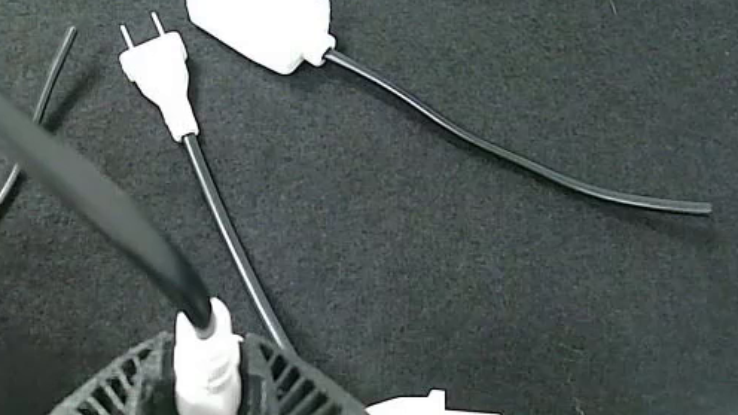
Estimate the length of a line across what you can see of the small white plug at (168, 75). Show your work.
Physical size ~ 2.0 cm
Edges: (139, 88), (187, 68)
Apparent size = sqrt((187 - 139)**2 + (88 - 68)**2) = 52 px
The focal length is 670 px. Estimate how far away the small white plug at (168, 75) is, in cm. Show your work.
Depth = focal length * physical size / apparent size = 670 * 2.0 / 52 = 25.8 cm
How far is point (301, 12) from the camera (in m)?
0.241
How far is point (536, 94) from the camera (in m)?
0.237
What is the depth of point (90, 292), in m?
0.229
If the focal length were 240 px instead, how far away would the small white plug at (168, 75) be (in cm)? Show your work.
Depth = focal length * physical size / apparent size = 240 * 2.0 / 52 = 9.2 cm
